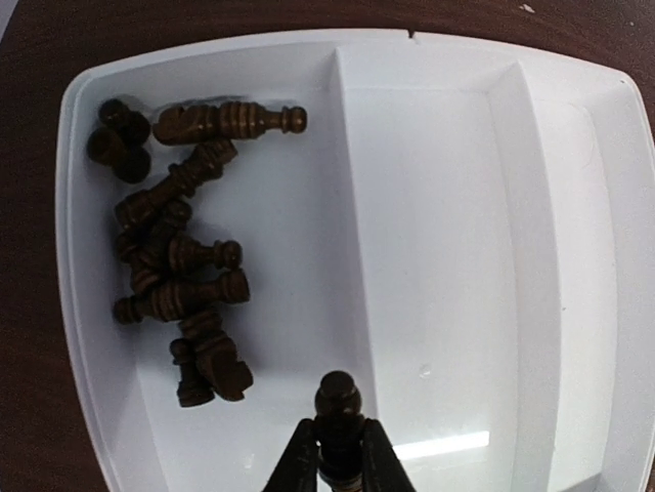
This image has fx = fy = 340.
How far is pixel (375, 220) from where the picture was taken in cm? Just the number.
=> 14.3
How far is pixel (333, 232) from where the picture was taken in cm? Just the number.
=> 14.1
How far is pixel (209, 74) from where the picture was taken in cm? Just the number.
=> 11.5
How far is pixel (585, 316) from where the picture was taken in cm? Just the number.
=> 15.3
